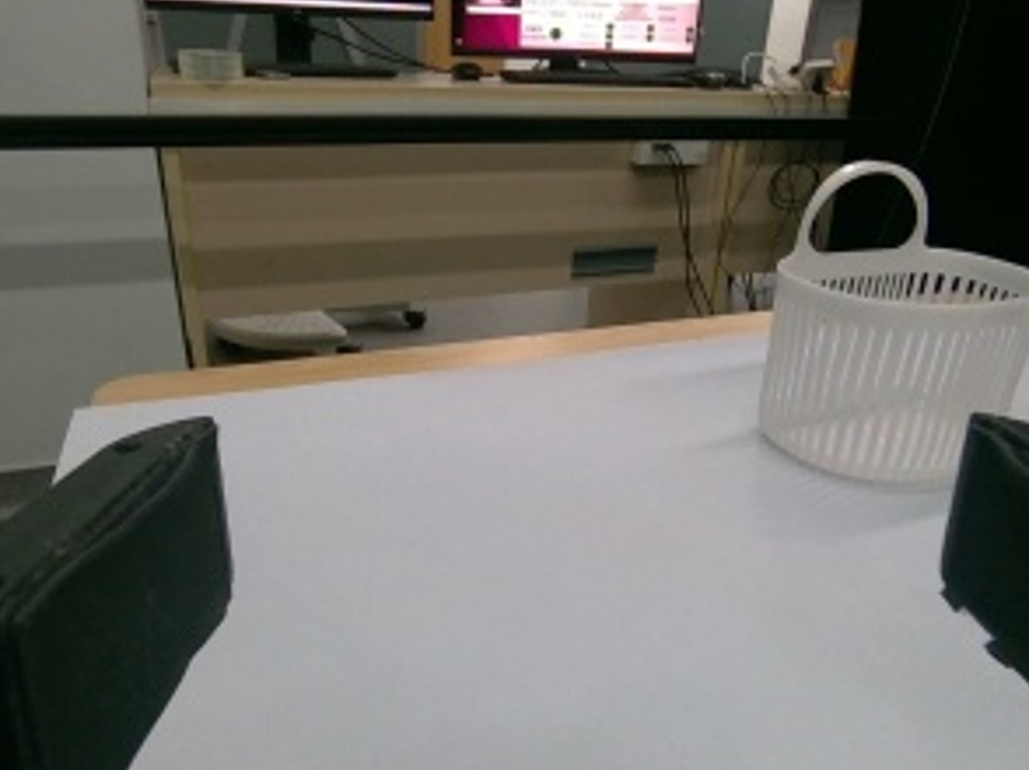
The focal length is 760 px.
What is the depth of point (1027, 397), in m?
0.484
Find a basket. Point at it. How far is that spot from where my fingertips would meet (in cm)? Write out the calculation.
Where the fingertips would meet: at (566, 449), depth: about 11.4 cm
Basket: at (904, 320), depth: about 33.0 cm
Ahead = object depth - fingertip depth = 33.0 - 11.4 = 21.6 cm
Right of the fingertips: about 16.6 cm
Down from the fingertips: about -4.2 cm
Distance = sqrt(ahead^2 + right^2 + down^2) = sqrt(21.6^2 + 16.6^2 + (-4.2)^2) = 27.6 cm
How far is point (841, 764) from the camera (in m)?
0.223
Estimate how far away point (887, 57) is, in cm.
140.1
